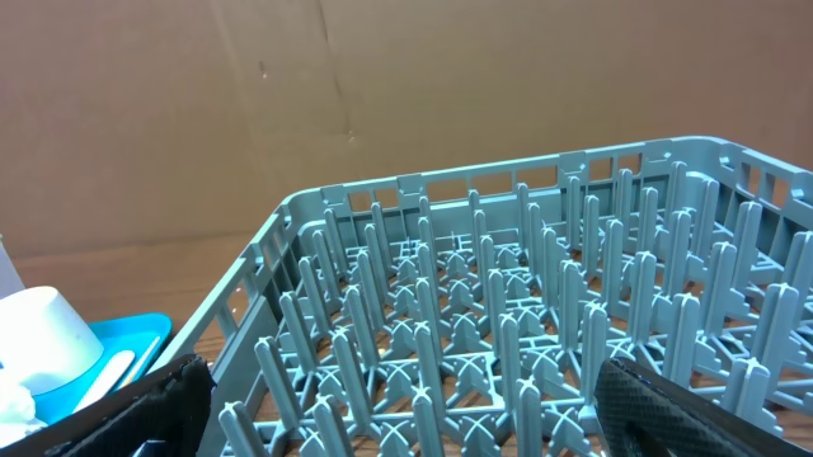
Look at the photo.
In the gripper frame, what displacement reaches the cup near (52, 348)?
Left: 33.1 centimetres, down: 19.2 centimetres, forward: 22.7 centimetres
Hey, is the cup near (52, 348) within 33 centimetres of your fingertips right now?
No
